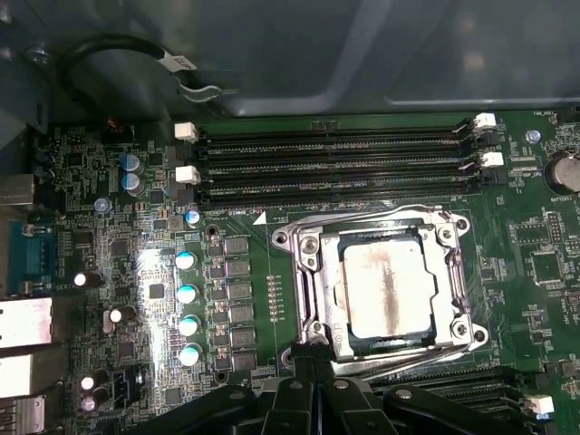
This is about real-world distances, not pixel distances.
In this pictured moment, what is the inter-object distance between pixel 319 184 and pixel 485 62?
92mm

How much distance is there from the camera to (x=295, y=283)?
171 mm

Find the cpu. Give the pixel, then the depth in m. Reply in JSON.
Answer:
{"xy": [385, 285], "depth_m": 0.169}

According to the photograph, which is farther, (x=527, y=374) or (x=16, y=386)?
(x=527, y=374)

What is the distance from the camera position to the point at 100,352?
15.8 cm

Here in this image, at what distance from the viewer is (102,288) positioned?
0.162 meters

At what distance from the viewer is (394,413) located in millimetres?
107

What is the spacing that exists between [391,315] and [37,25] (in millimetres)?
174

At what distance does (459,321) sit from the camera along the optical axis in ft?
0.566

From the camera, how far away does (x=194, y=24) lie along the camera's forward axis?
0.406ft

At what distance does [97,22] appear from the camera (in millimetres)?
115

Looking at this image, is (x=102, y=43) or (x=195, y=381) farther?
(x=195, y=381)

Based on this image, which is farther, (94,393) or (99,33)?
(94,393)

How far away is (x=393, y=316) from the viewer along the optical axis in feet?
0.549

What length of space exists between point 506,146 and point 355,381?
0.158 m

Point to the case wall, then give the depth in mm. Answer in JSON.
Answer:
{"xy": [362, 53], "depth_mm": 145}

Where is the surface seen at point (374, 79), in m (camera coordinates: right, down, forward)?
(0.039, -0.065, 0.164)

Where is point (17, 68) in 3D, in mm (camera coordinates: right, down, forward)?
(-91, -51, 118)

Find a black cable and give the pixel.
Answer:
(110,43)

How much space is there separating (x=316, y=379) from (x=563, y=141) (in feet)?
0.642
